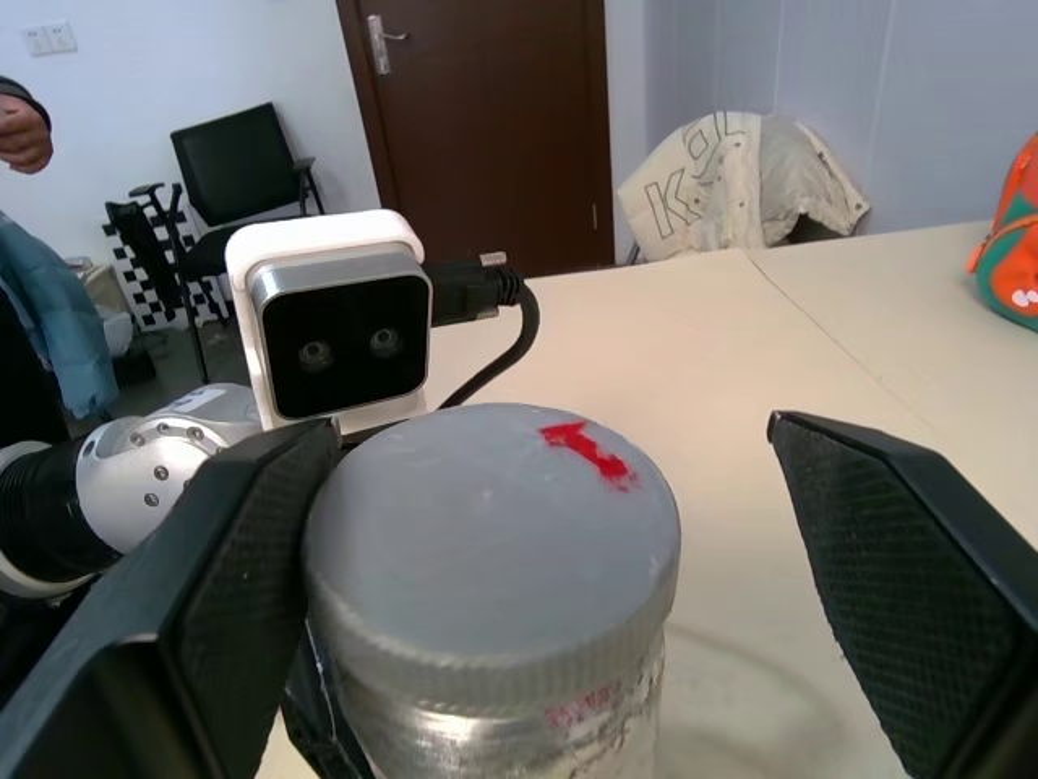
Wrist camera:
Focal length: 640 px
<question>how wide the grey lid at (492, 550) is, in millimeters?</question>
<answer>About 46 mm across.</answer>
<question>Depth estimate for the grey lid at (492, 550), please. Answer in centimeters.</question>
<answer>About 7.9 cm from the camera.</answer>
